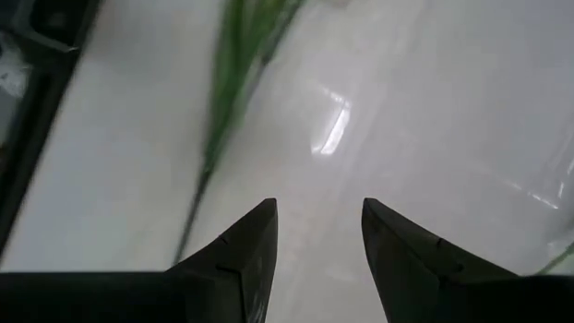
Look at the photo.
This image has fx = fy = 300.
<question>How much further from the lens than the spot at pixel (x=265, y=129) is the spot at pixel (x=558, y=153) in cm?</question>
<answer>4.7 cm.</answer>
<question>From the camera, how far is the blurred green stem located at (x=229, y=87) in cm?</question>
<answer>19.7 cm.</answer>
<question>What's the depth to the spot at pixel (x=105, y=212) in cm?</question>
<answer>20.1 cm.</answer>
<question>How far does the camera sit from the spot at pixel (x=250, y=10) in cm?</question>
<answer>18.6 cm.</answer>
